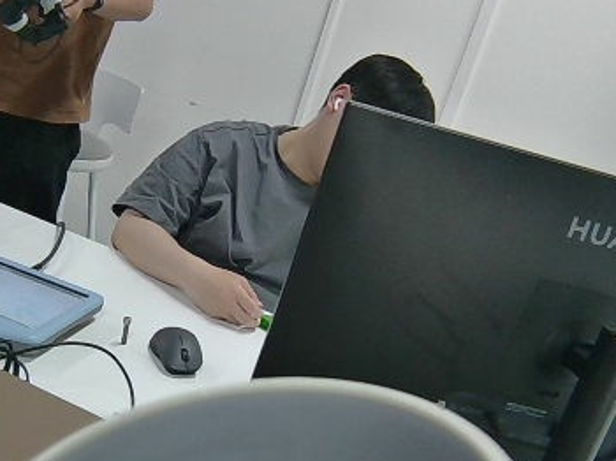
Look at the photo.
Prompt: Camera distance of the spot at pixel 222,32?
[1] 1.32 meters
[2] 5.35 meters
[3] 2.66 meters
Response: 3

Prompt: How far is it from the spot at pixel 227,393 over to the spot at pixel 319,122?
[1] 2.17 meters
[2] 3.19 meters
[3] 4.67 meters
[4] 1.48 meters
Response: 4

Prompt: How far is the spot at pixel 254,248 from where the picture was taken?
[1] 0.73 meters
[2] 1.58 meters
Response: 2

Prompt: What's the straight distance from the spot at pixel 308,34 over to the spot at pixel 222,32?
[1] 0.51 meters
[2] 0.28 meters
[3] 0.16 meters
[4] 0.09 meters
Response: 2

